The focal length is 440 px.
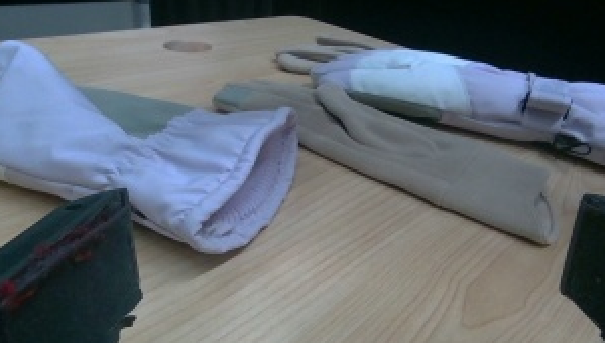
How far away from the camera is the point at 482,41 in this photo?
0.622m

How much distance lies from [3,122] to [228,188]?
0.118m

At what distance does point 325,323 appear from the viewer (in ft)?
0.545

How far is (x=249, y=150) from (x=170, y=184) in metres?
0.038

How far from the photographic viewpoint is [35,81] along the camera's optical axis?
0.228m

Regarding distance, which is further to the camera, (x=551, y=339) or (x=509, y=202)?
(x=509, y=202)

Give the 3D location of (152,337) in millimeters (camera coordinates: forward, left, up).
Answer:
(152, 53, -59)

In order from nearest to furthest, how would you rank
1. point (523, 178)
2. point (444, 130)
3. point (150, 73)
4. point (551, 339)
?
point (551, 339) < point (523, 178) < point (444, 130) < point (150, 73)

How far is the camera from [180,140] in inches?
8.43

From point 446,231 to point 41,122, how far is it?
0.207 metres

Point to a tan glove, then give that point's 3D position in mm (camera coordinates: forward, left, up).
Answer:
(426, 152), at (282, -80, 12)

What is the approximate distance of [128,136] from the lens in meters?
0.212

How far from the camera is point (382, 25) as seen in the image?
2.418ft

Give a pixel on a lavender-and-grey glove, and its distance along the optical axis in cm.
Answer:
(132, 152), 20.2 cm

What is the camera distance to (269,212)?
21.9 cm

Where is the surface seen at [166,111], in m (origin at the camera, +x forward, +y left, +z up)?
(0.258, 0.079, 0.034)

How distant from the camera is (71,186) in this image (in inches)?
7.71

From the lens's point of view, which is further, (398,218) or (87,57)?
(87,57)

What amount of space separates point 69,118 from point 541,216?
25.2cm

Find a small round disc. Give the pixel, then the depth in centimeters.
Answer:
(186, 47), 47.3 centimeters
